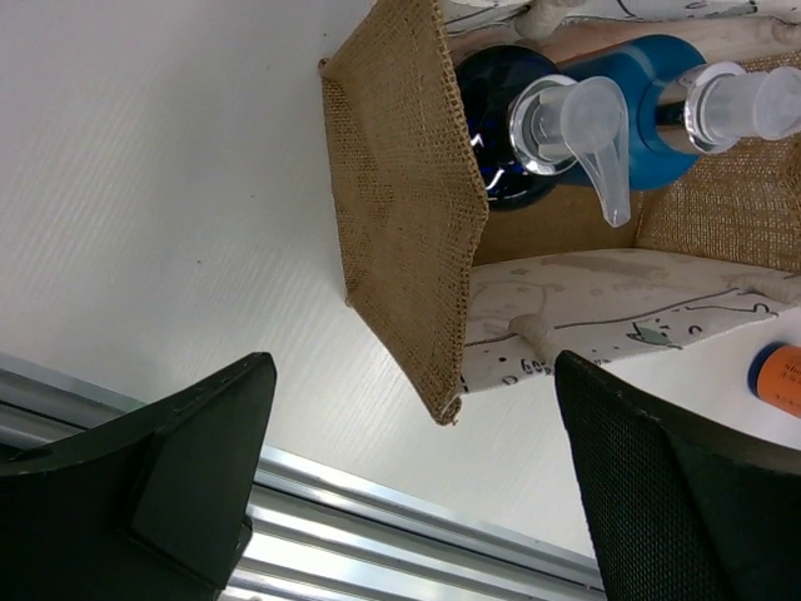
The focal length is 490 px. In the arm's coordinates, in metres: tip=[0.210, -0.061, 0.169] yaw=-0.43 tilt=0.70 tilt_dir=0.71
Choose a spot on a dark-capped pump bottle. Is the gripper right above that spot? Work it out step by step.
Dark-capped pump bottle: pixel (507, 132)
Where the gripper would land: (326, 272)
Error right in the picture ≈ 0.031 m
Error up in the picture ≈ 0.068 m
Picture right, in the arm's axes = (cos(yaw), sin(yaw)) = (cos(-0.43), sin(-0.43)) = (0.909, -0.417)
Picture up, in the arm's axes = (-sin(yaw), cos(yaw)) = (0.417, 0.909)
Move = error right × picture right + error up × picture up = 0.031 × (0.909, -0.417) + 0.068 × (0.417, 0.909) = (0.057, 0.049) m
New position = tip + move = (0.210, -0.061) + (0.057, 0.049) = (0.267, -0.012) m
Length of the move = √(0.057² + 0.049²) = 0.075 m
Lined up (within 0.02 m)? 0.075 ≥ 0.02, so no
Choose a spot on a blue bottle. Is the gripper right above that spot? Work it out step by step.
Blue bottle: pixel (645, 69)
Where the gripper would land: (326, 272)
Error right in the picture ≈ 0.090 m
Error up in the picture ≈ 0.091 m
Picture right, in the arm's axes = (cos(yaw), sin(yaw)) = (cos(-0.43), sin(-0.43)) = (0.909, -0.417)
Picture up, in the arm's axes = (-sin(yaw), cos(yaw)) = (0.417, 0.909)
Move = error right × picture right + error up × picture up = 0.090 × (0.909, -0.417) + 0.091 × (0.417, 0.909) = (0.120, 0.045) m
New position = tip + move = (0.210, -0.061) + (0.120, 0.045) = (0.330, -0.016) m
Length of the move = √(0.120² + 0.045²) = 0.128 m
Lined up (within 0.02 m)? 0.128 ≥ 0.02, so no
